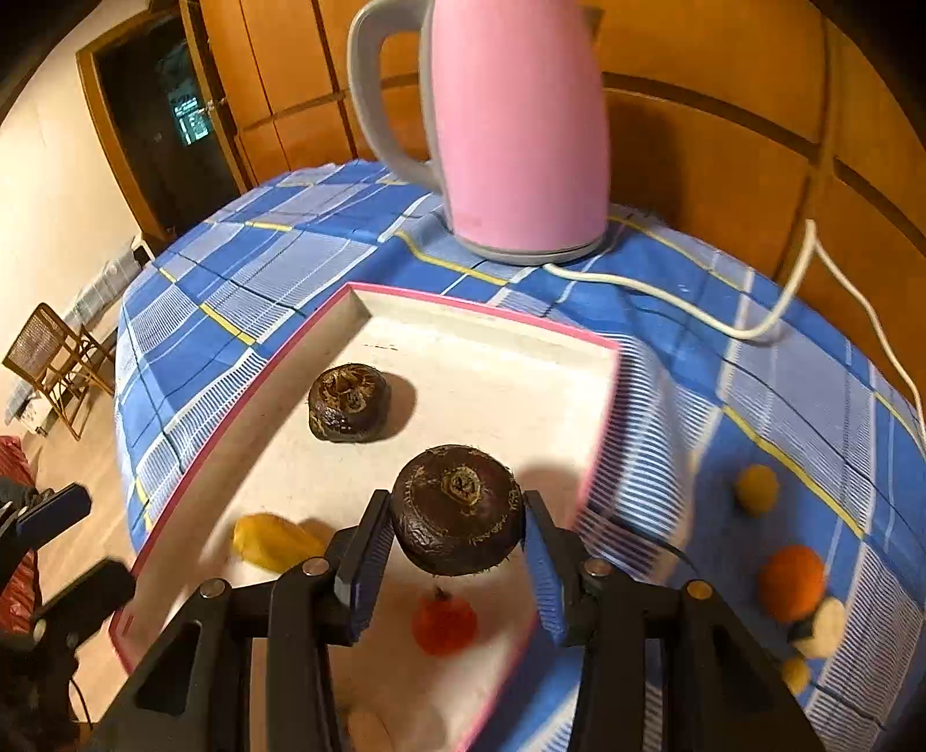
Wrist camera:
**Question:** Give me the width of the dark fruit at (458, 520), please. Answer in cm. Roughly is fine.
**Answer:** ~4 cm

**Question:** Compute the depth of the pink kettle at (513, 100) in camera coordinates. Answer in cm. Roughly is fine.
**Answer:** ~16 cm

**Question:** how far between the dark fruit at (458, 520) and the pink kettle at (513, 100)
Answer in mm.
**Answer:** ~239 mm

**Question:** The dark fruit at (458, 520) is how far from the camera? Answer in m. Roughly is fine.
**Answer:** ~0.10 m

